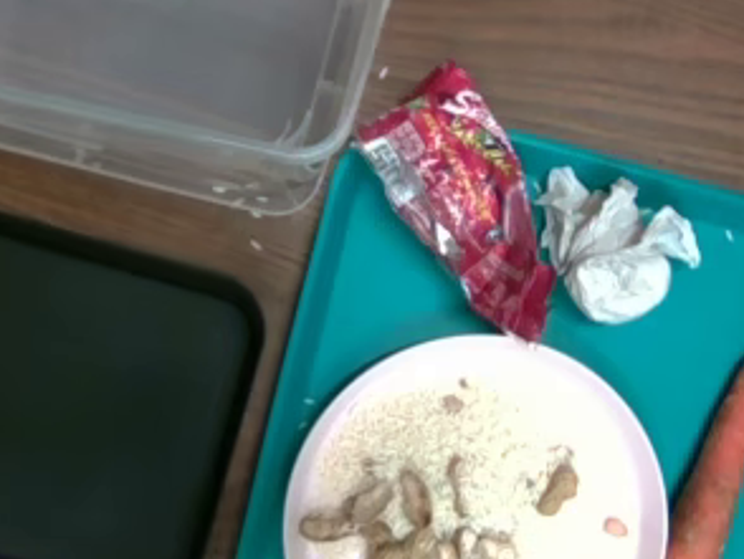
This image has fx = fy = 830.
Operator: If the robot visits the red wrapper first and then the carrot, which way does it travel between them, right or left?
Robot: right
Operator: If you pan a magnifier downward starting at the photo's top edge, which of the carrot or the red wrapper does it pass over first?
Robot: the red wrapper
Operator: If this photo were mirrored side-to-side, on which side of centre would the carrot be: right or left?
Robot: left
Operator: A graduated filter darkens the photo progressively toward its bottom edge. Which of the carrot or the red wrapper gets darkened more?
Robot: the carrot
